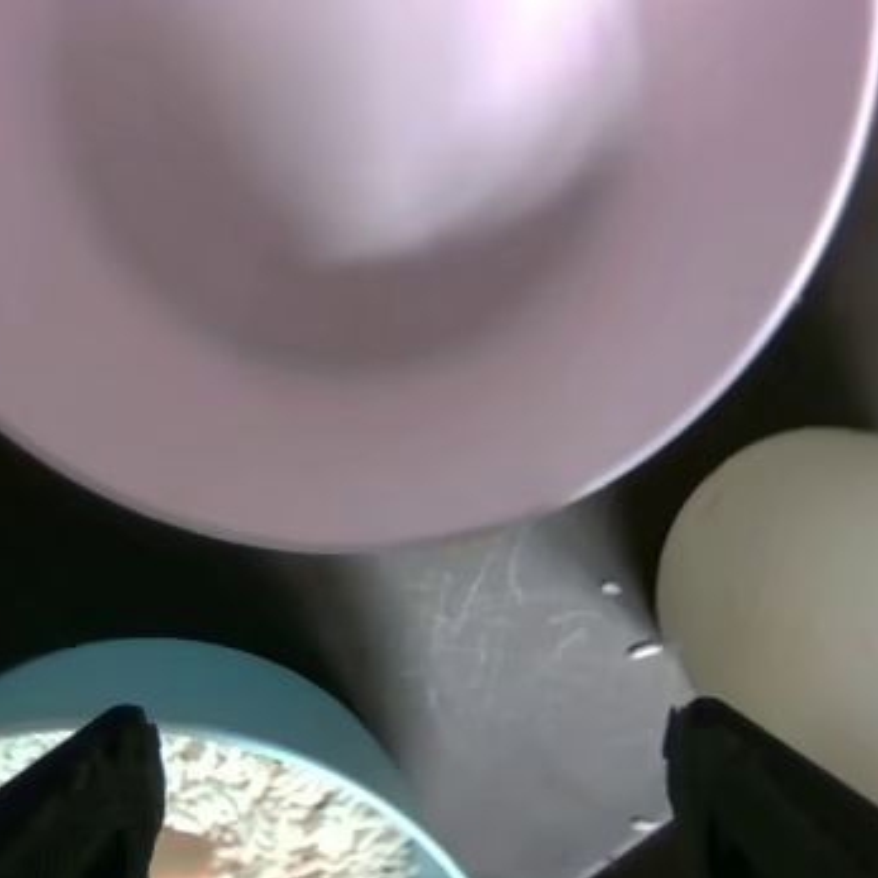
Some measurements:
How far apart are the fingertips and the light blue bowl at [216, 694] (millimetres)? Answer in JSON.
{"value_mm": 42}

